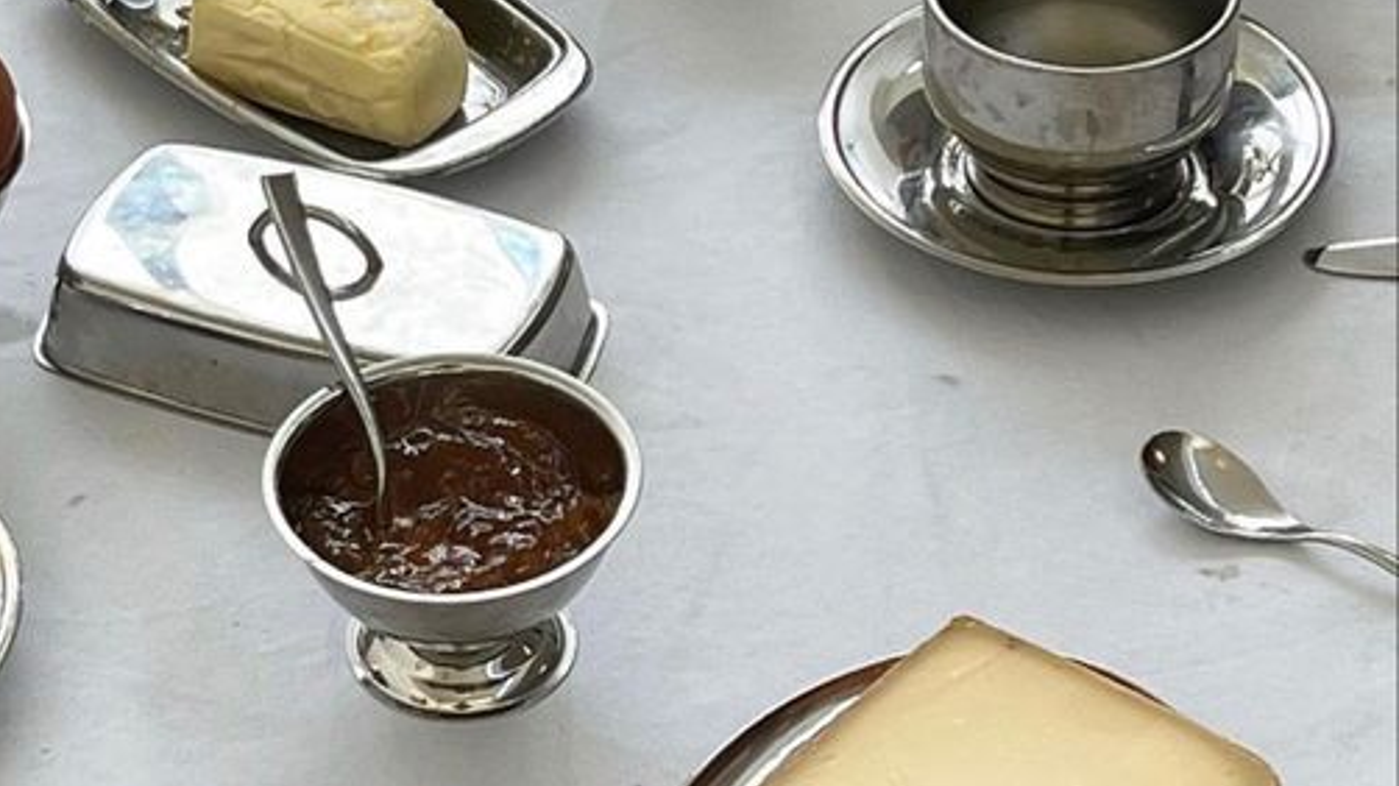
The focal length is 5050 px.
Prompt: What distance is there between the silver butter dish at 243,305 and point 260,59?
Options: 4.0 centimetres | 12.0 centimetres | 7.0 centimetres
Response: 12.0 centimetres

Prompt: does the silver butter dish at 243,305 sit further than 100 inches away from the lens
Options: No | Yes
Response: No

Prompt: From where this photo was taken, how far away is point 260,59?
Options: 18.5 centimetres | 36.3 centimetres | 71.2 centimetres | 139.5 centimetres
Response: 139.5 centimetres

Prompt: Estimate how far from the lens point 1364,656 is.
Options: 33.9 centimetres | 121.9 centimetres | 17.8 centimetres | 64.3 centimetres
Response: 121.9 centimetres

